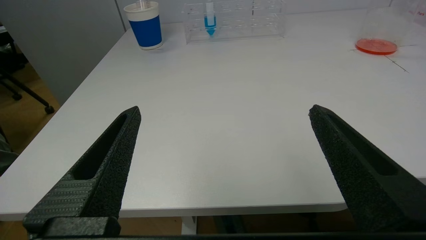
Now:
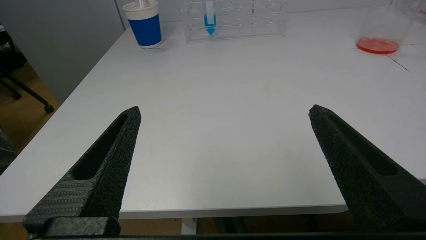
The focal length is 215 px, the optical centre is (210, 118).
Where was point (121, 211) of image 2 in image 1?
[122, 210]
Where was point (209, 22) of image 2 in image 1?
[209, 23]
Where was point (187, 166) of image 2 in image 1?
[187, 165]
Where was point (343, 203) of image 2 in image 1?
[342, 202]
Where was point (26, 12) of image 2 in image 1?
[28, 13]
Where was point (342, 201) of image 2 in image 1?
[342, 200]
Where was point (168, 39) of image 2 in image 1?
[168, 40]
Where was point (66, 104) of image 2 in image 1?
[67, 104]
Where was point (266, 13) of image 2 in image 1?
[266, 14]
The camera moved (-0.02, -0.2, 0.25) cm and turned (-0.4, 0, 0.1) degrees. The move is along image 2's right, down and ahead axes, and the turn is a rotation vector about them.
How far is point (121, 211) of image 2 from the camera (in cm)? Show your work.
Match in image 1: (122, 210)
Lens distortion: small
Without the rotation = (122, 210) rotated by (0.4, 0, -0.1) degrees = (122, 208)
Shift in y = 208 - 211 = -3 px, too small to triangulate
Depth by eye ≈ 22.2 cm
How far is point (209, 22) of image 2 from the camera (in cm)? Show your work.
Match in image 1: (209, 23)
Lens distortion: small
Without the rotation = (209, 23) rotated by (0.4, 0, -0.1) degrees = (209, 21)
Shift in y = 21 - 22 = -1 px, too small to triangulate
Depth by eye ≈ 51.5 cm
